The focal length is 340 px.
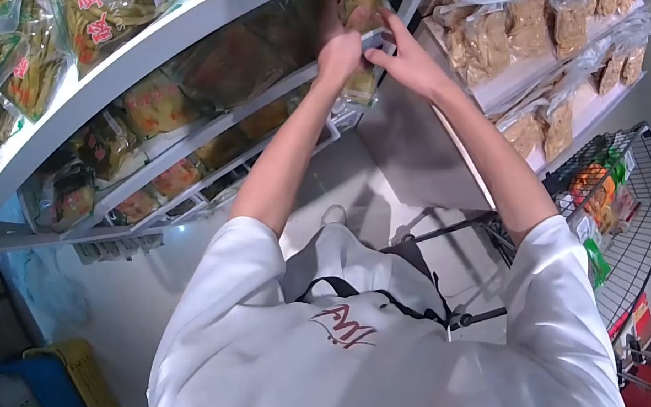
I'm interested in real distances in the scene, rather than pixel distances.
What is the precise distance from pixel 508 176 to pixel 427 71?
157 mm

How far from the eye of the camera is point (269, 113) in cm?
75.6

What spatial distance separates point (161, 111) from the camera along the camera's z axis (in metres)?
0.483

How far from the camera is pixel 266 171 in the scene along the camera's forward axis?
1.255 ft

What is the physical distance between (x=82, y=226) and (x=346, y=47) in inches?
21.67

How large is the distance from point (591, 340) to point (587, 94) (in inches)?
30.35

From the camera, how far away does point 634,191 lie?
0.900 metres

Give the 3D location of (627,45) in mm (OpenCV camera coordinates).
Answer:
(795, -395, 548)

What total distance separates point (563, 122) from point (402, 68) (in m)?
0.494

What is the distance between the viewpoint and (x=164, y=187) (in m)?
0.765

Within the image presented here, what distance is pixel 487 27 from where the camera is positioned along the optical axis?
17.57 inches

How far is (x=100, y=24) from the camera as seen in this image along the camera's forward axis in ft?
0.665

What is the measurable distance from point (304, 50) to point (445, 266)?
1311 mm

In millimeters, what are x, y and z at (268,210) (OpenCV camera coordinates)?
(-66, 9, 387)

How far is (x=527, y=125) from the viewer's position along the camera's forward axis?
595mm

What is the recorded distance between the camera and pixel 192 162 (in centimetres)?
77.0

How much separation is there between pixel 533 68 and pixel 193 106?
620 mm

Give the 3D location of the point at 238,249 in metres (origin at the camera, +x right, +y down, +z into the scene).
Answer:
(-0.085, 0.046, 0.324)
